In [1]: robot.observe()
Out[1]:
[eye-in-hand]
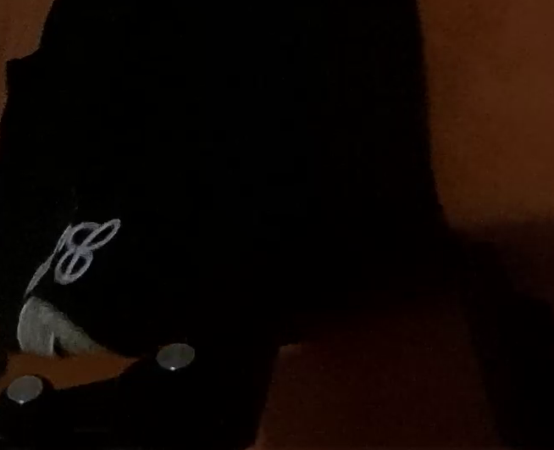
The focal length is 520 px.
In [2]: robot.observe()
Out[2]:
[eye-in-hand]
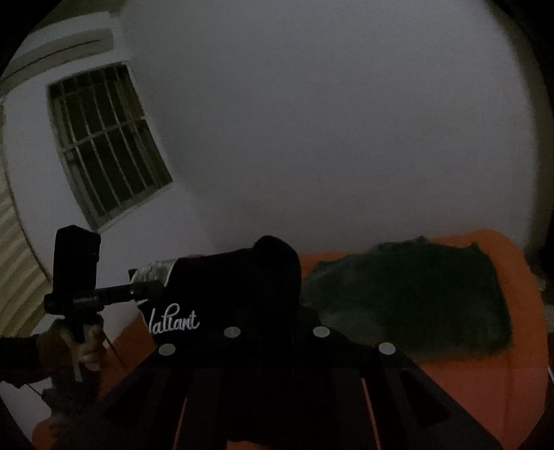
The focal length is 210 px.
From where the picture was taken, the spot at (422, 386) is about 0.05 meters away.
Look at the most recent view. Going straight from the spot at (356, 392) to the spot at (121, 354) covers 0.56 meters.
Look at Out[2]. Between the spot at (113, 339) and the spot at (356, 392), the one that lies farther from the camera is the spot at (113, 339).
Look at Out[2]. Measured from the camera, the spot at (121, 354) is 0.35 meters away.
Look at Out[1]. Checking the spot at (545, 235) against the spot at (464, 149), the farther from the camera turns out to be the spot at (464, 149).
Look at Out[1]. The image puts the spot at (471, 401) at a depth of 0.12 meters.
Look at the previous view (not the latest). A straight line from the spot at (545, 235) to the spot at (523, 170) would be 0.02 meters long.
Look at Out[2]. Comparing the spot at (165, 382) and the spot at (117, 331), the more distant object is the spot at (117, 331).
